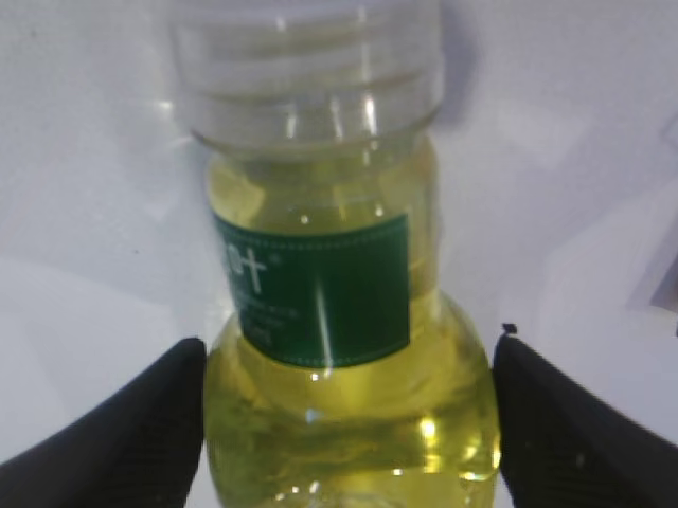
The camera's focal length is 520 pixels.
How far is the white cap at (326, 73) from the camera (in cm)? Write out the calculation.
Actual size: about 5.6 cm
Edges: (178, 73), (442, 73)
Apparent size = 442 - 178 = 264 px
Distance = focal length * actual size / apparent size = 520 * 5.6 / 264 = 11.0 cm
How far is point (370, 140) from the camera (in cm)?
11.6
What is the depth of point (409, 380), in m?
0.094
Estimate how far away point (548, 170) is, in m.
0.130
